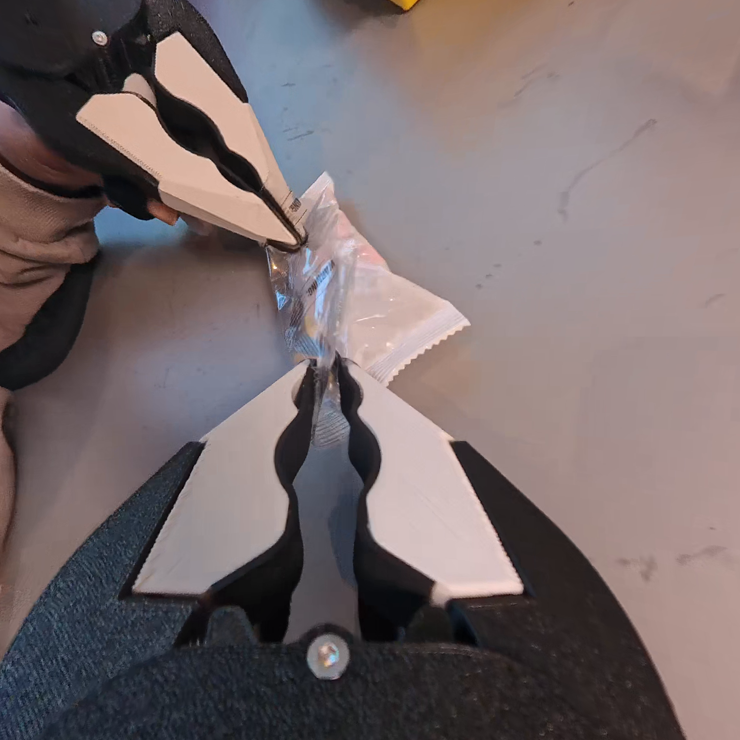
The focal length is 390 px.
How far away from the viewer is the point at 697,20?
0.165 m

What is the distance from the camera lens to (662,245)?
0.141 m

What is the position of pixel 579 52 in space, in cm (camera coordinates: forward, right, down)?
(18.3, 8.4, -12.9)

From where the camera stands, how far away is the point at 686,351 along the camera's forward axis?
12.7cm

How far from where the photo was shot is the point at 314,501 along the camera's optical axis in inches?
6.32

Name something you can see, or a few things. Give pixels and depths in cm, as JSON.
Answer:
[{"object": "grey tabletop", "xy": [572, 190], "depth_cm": 16.2}]

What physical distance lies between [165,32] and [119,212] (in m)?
0.219

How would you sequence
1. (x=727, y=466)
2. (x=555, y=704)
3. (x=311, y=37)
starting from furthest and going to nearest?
(x=311, y=37), (x=727, y=466), (x=555, y=704)

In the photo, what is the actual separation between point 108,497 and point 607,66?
1.063 ft

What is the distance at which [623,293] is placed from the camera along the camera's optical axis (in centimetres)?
14.1

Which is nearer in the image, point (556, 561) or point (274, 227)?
point (556, 561)

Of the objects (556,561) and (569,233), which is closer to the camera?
(556,561)

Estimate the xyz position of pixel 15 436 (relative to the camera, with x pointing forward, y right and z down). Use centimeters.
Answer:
(29.9, -30.3, 5.8)

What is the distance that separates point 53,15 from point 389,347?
0.191m

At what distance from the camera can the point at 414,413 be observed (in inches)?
4.20

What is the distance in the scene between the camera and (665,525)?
0.113m

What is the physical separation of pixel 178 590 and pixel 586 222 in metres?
0.170

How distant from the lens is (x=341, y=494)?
0.157 m
